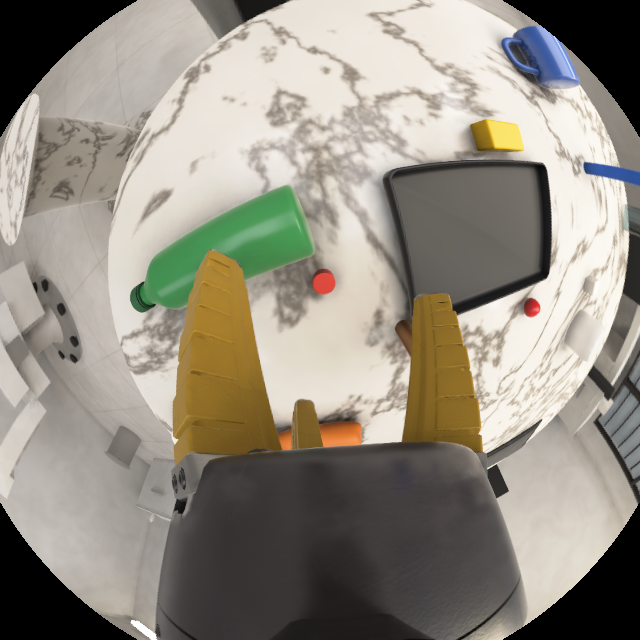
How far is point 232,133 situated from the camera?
5.07 inches

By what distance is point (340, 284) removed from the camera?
0.663ft

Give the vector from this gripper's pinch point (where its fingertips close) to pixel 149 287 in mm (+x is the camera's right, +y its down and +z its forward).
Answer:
(-137, -35, 5)

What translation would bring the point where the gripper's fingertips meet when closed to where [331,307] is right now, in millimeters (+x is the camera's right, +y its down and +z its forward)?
(11, -21, 78)

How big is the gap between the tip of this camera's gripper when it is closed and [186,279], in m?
0.103

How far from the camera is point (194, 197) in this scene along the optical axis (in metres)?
0.154

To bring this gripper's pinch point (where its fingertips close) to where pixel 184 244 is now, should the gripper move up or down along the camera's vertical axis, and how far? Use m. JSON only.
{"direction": "up", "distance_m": 0.062}

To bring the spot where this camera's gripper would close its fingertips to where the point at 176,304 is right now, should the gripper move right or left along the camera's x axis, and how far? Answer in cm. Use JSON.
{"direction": "left", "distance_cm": 11.7}

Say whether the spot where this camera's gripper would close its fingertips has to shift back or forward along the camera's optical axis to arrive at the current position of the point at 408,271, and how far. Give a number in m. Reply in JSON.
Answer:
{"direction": "forward", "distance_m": 0.044}

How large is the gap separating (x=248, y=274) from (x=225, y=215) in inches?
1.77

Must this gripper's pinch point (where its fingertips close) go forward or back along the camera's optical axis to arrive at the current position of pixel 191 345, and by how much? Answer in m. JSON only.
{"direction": "back", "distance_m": 0.083}

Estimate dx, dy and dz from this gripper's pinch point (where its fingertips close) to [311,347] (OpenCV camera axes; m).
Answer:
(-0.009, 0.021, 0.100)

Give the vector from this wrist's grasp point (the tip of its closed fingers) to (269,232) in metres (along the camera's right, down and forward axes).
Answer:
(-0.031, -0.061, -0.011)

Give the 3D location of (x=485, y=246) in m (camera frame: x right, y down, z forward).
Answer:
(0.174, -0.077, 0.180)

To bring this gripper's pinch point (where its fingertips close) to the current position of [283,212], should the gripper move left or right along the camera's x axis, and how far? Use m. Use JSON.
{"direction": "left", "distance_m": 0.022}

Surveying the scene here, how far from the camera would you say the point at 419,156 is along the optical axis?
14.3 cm

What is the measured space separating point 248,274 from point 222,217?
45 mm

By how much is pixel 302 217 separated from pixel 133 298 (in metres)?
0.173

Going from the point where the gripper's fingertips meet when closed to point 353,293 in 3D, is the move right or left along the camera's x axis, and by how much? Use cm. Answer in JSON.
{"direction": "right", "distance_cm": 3.1}

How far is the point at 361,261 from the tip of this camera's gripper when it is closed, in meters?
0.091
